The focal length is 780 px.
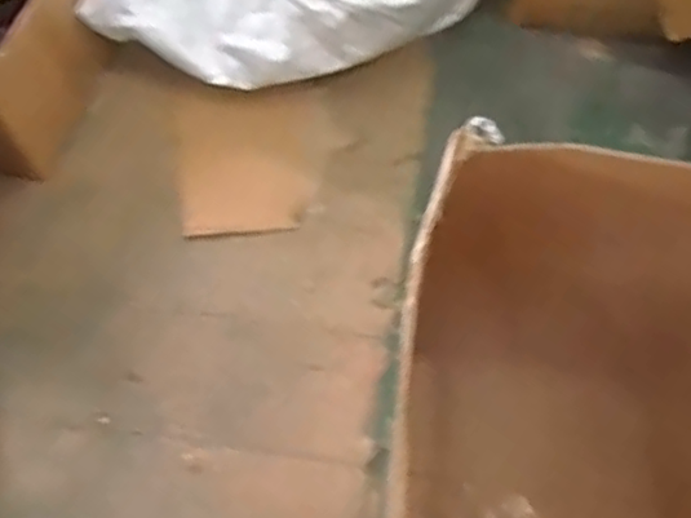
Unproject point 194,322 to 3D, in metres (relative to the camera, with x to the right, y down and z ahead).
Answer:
(-0.306, 0.130, 1.617)

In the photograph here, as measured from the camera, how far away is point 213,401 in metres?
1.552

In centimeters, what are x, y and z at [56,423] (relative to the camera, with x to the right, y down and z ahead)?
(-55.2, 31.5, 153.1)

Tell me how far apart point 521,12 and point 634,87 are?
36.3 cm

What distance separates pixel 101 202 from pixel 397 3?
761mm

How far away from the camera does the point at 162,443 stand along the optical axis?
1520mm

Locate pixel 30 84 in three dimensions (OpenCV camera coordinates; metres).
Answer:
(-0.642, -0.357, 1.648)

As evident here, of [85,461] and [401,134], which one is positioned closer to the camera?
[85,461]

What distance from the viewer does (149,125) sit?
1.776m

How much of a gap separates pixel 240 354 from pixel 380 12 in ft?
2.501

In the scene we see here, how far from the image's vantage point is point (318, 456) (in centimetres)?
148.7

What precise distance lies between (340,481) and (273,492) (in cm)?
12.8

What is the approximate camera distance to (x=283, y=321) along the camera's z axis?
1.614m

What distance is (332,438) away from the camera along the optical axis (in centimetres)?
149.5

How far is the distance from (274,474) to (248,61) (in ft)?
2.909

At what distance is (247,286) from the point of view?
1654 millimetres

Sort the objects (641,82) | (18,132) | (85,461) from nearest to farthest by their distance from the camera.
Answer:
(85,461)
(18,132)
(641,82)

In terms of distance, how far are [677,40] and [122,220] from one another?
1.311 m

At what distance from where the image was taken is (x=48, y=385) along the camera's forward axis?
155.8 cm

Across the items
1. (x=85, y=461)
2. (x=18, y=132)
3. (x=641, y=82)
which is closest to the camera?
(x=85, y=461)

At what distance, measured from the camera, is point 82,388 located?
1.561 m

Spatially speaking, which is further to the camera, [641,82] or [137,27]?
[641,82]

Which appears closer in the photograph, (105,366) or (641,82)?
(105,366)
